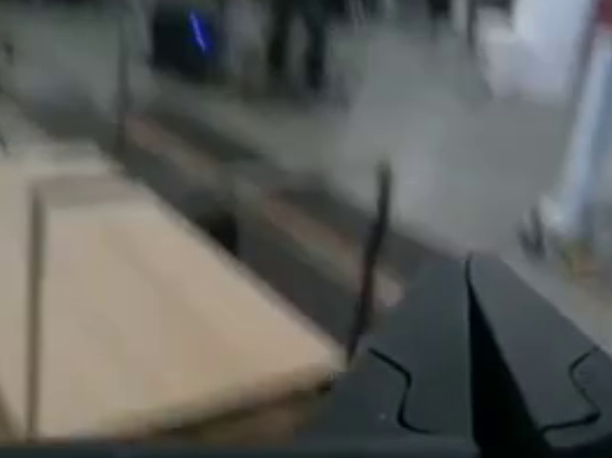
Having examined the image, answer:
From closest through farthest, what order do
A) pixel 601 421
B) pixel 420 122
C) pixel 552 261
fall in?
pixel 601 421 → pixel 552 261 → pixel 420 122

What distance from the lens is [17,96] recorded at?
3.872 meters

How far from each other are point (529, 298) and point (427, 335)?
1.7 centimetres

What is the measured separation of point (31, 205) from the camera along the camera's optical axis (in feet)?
2.161

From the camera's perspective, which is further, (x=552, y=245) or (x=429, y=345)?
(x=552, y=245)

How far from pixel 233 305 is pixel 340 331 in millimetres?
1647

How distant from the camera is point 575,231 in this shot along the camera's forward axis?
10.299 ft

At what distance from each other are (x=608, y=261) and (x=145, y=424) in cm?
287.7

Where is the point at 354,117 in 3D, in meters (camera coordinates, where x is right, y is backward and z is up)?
(0.298, -4.455, 0.667)

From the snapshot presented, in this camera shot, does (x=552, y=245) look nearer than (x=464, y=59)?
Yes

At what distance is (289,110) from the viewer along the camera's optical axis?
4444 millimetres

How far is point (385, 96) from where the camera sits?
15.549ft

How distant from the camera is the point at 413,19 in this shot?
4.525 metres

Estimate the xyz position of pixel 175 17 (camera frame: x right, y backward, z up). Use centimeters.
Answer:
(-77.5, -453.8, 127.7)

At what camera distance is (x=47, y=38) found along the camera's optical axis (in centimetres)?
437.2

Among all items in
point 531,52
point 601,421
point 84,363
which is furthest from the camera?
point 531,52

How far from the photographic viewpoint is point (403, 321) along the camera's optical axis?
0.266 feet

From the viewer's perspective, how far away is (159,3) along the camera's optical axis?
4.504 m

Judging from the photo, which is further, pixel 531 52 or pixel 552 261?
pixel 531 52

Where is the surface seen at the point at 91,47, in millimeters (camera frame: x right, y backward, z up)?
(-1270, -4568, 1091)

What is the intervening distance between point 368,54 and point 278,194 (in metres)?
1.805

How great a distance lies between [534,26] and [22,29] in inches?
111.18

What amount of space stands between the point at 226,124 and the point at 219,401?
11.746 ft
